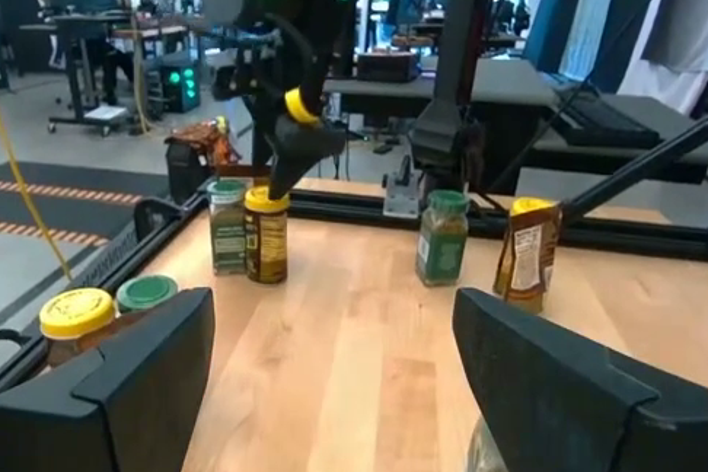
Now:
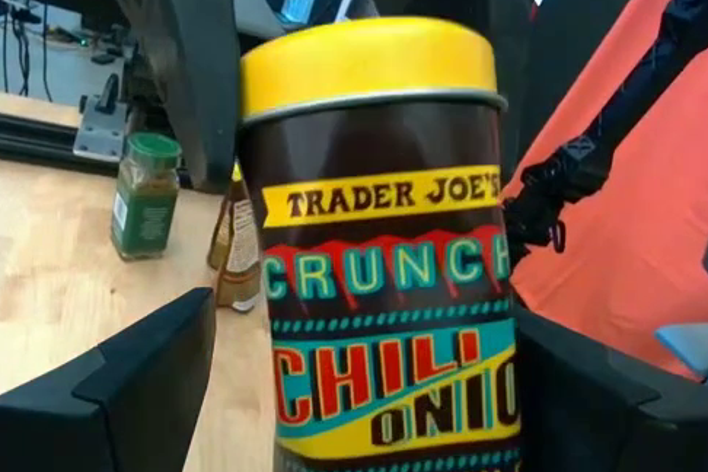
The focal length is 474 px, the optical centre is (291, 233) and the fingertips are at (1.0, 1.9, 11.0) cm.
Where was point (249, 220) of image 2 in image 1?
[530, 246]
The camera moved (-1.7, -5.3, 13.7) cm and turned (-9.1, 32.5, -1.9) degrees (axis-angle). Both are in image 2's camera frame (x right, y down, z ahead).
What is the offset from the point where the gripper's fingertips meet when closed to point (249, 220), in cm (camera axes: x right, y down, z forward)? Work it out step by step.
Match in image 1: (530, 246)
Lens distortion: small
Without the rotation = (530, 246) rotated by (9.1, -32.5, 1.9) degrees = (244, 174)
Shift in y = 174 - 220 = -46 px
Pixels from centre = 174 - 233 = -59 px
Depth = (focal length · move down - pixels from centre · move ahead) / shift = (474 · (-5.3) - (-59) · 13.7) / (-46) = (-2512.2 - (-808.3)) / (-46) = -1703.9 / (-46) = 37.0 cm
Right of the camera = (x - centre x) · depth / focal length = (249 - 291) · 37.0 / 474 = -3.3 cm
Down from the camera = (y - centre y) · depth / focal length = (220 - 233) · 37.0 / 474 = -1.0 cm
From the fingertips = (right, down, depth) - fingertips = (-3.3, -1.0, 37.0) - (1.0, 1.9, 11.0) = (-4.3, -2.9, 26.0) cm
Is that point where the fingertips would close? no
